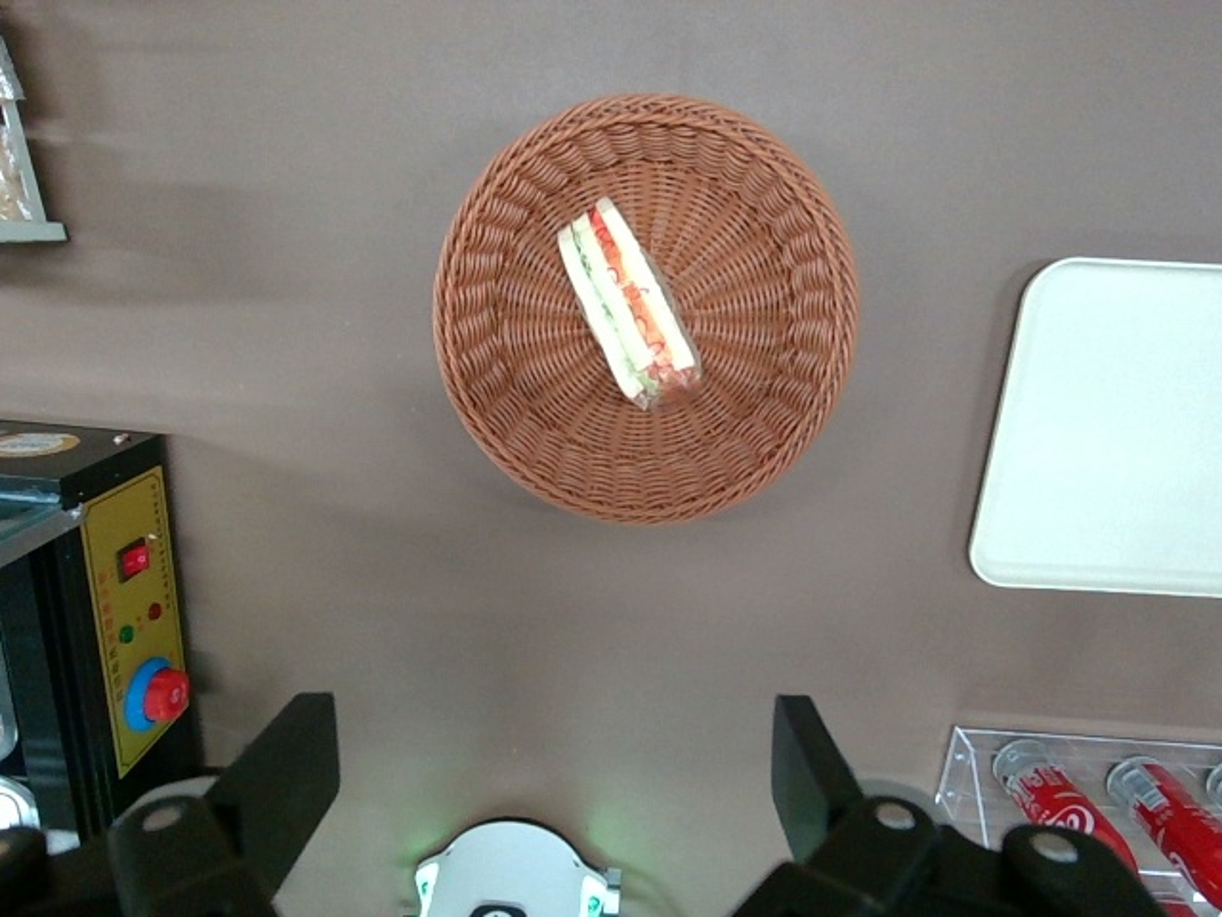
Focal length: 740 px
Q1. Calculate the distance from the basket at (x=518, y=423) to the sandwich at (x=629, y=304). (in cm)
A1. 14.4cm

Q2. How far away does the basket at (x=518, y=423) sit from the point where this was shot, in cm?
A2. 56.1cm

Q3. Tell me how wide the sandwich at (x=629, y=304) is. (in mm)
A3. 54mm

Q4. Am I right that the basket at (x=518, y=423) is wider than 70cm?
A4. no

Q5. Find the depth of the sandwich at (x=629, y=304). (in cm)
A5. 46.4cm

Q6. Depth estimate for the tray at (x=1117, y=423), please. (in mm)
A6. 578mm

